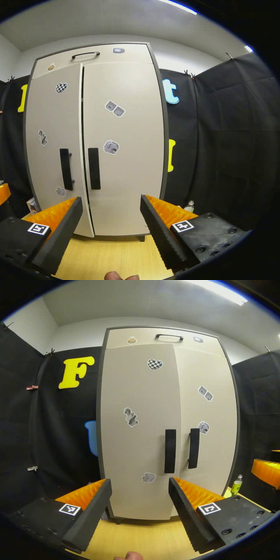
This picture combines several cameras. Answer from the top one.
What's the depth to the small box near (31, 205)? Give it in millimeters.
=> 435 millimeters
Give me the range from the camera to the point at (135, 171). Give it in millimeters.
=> 401 millimeters
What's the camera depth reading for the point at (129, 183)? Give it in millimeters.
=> 400 millimeters
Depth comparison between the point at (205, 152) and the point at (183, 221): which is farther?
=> the point at (205, 152)
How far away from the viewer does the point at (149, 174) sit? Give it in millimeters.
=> 410 millimeters
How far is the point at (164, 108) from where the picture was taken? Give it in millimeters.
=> 415 millimeters
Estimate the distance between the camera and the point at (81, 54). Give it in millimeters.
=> 354 millimeters
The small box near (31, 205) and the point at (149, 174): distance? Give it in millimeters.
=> 728 millimeters
